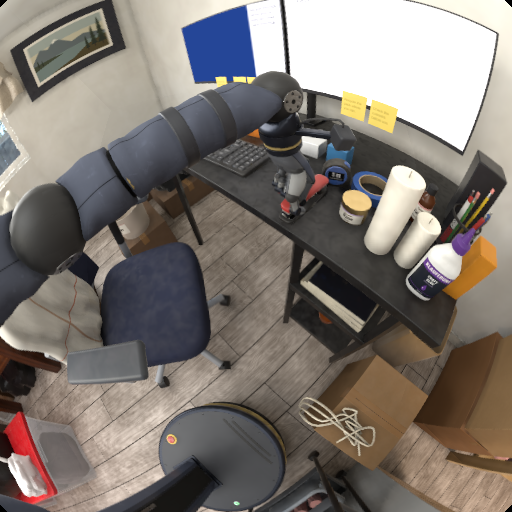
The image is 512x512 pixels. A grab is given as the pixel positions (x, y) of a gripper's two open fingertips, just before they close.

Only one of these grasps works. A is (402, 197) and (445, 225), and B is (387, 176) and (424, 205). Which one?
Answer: B

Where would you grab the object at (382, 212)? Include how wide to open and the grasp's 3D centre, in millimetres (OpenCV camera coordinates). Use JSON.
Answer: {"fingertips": [[381, 180], [424, 204]], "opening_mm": 80, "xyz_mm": [229, -100, 270]}

